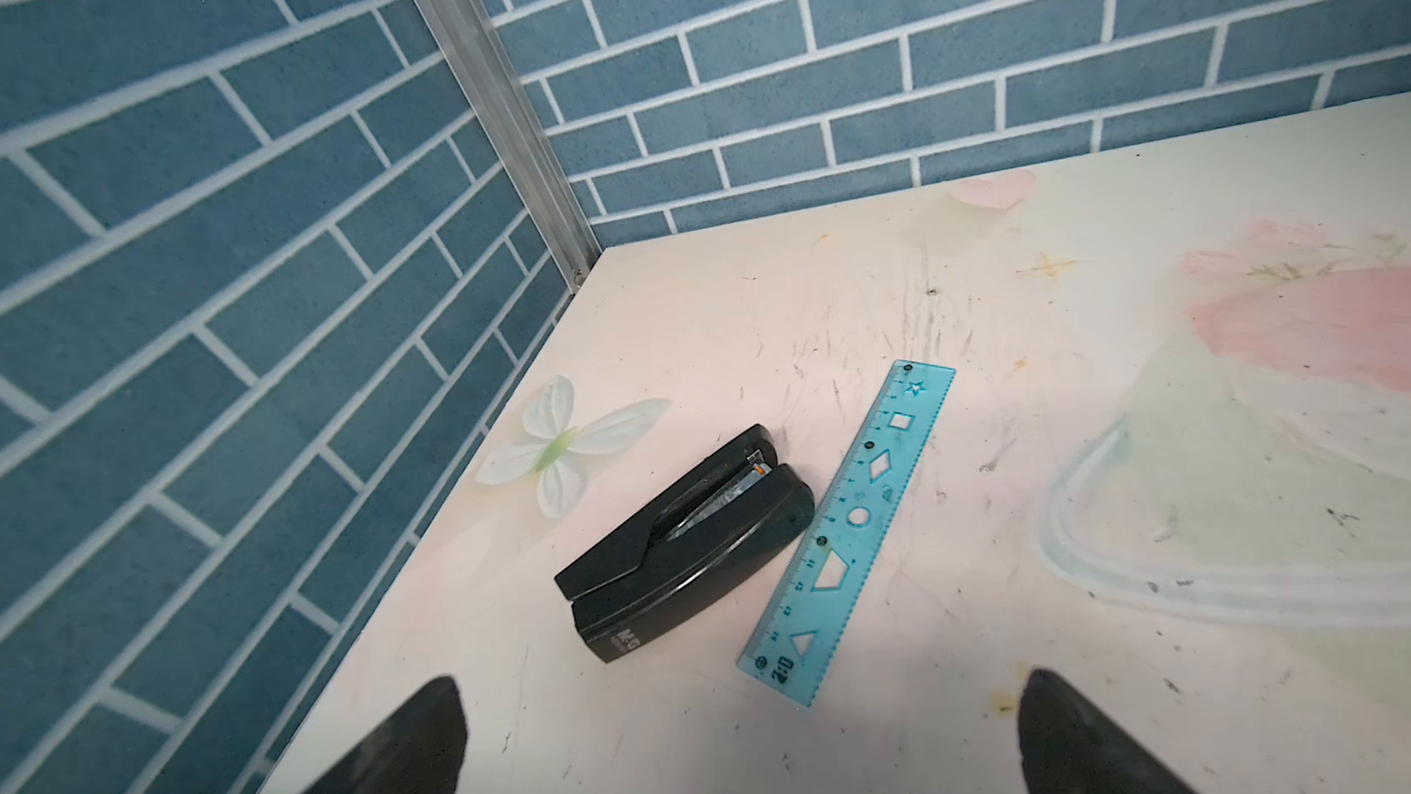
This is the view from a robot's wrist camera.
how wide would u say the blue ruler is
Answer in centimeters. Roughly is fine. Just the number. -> 3
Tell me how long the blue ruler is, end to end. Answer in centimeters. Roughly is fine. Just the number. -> 15
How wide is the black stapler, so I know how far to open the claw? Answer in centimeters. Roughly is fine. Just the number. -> 4
